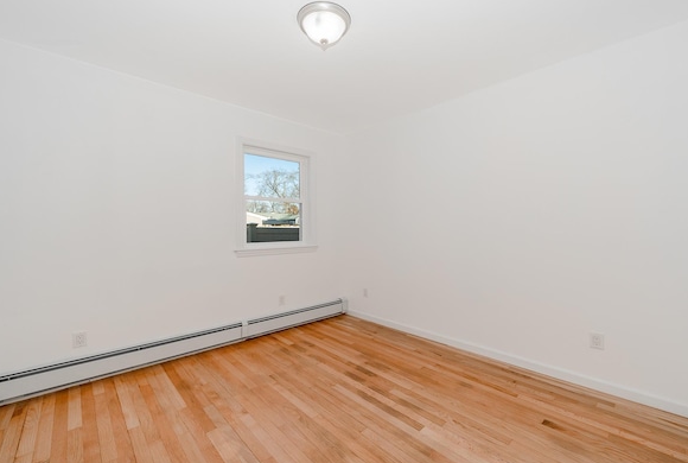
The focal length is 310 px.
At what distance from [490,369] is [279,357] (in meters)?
1.93

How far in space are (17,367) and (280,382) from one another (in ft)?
6.26

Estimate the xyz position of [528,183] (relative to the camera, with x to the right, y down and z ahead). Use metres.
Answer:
(1.61, -0.41, 2.62)

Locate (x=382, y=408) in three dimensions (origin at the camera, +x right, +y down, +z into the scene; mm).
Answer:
(269, 1222, 2063)

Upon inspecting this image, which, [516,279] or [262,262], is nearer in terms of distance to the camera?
[516,279]

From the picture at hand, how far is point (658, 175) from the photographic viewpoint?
199 cm

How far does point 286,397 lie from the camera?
2251 millimetres

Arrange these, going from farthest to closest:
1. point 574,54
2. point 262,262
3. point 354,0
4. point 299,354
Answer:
point 262,262 → point 299,354 → point 574,54 → point 354,0

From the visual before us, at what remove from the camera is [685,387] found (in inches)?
74.1

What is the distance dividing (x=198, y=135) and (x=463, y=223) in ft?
9.32

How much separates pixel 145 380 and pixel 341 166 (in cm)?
330

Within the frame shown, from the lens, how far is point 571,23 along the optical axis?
6.55ft

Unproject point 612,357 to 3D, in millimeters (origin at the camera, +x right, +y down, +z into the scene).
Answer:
(1984, 933, 2158)

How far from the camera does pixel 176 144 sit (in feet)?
10.1

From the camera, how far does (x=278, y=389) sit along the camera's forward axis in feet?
7.73

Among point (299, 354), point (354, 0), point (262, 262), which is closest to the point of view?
point (354, 0)

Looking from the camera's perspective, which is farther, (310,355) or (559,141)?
(310,355)

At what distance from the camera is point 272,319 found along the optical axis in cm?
359

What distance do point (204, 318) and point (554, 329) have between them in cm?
327

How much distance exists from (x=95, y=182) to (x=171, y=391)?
182cm

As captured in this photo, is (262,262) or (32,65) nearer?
(32,65)

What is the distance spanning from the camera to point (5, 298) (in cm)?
230

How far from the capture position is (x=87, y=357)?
2.52 meters
